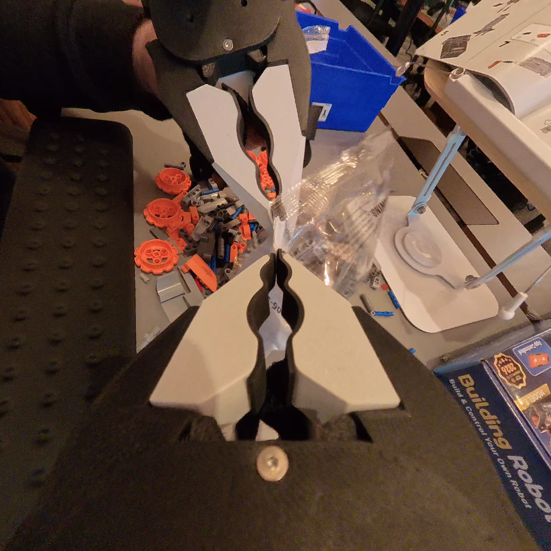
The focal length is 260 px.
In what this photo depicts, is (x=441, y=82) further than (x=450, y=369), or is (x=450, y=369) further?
(x=441, y=82)

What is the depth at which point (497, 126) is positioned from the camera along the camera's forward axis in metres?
0.236

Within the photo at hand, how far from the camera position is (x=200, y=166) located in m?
0.328

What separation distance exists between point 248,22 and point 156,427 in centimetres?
19.8

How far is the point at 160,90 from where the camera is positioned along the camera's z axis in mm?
155

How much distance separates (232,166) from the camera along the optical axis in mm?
162

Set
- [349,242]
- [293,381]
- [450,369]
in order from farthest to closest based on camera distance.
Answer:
1. [450,369]
2. [349,242]
3. [293,381]

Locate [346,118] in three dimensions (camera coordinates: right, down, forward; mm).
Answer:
(132, -291, 500)

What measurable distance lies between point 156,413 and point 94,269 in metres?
0.213

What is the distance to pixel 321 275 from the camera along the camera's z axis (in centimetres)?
15.9

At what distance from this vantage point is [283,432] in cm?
20.9

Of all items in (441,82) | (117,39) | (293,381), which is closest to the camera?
(293,381)

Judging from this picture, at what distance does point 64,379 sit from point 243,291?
16.9 centimetres

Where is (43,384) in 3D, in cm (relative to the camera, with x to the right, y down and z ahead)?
(-15.6, 7.4, 17.6)

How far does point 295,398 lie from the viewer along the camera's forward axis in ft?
0.253

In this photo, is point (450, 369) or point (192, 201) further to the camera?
point (192, 201)

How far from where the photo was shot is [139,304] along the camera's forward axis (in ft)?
0.792

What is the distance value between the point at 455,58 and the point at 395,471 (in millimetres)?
384

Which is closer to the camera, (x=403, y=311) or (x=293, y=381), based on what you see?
(x=293, y=381)

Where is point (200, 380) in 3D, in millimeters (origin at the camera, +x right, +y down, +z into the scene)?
(-19, 28, 68)

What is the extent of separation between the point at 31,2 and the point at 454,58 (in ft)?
1.287

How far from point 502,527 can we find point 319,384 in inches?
1.54

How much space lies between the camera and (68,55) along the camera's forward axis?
234 millimetres
